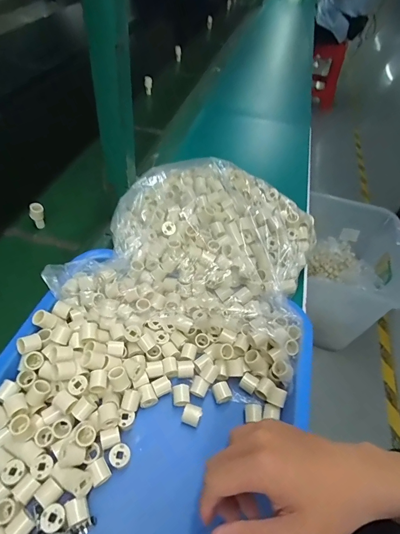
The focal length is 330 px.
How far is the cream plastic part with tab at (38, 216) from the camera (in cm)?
54.3
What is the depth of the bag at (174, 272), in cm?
47.4
